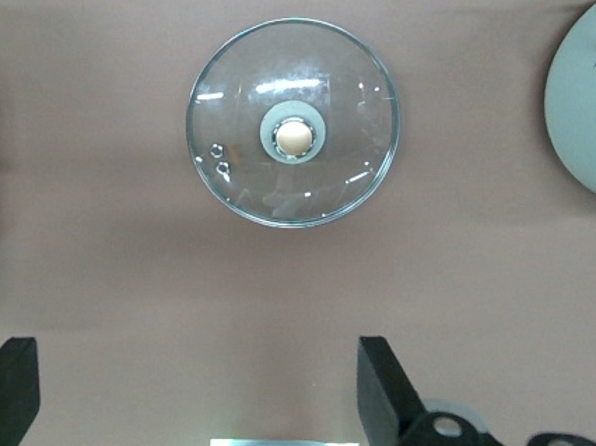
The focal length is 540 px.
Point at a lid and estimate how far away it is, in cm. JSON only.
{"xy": [293, 125], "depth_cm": 54.8}
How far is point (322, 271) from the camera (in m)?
0.641
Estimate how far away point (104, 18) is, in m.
0.590
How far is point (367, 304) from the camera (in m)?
0.647
